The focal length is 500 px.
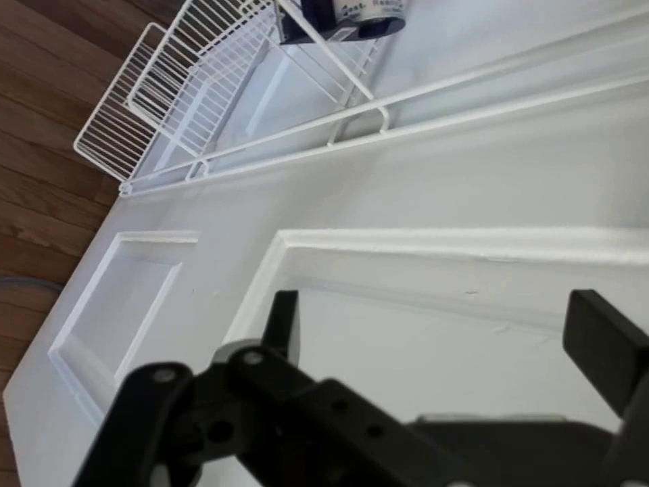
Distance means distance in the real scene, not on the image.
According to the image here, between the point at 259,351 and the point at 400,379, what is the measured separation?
0.151 metres

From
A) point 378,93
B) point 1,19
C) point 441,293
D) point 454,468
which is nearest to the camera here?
point 454,468

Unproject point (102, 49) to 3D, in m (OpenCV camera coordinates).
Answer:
(-0.431, -0.377, 0.985)

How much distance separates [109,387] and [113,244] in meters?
0.349

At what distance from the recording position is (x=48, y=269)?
0.961 m

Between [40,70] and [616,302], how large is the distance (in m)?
1.030

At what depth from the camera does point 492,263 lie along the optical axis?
24.6 cm

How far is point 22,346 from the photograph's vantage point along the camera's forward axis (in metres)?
0.947

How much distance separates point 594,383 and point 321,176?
0.306m

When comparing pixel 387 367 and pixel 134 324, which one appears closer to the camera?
pixel 387 367

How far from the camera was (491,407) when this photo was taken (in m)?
0.206

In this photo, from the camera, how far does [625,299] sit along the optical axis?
0.619 feet

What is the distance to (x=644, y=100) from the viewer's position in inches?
8.82

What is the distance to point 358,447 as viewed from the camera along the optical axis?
3.13 inches

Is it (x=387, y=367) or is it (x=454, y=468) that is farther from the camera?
(x=387, y=367)

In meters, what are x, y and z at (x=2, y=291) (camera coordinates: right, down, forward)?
(-0.583, 0.088, 0.921)

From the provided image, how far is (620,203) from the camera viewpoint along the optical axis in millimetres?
208
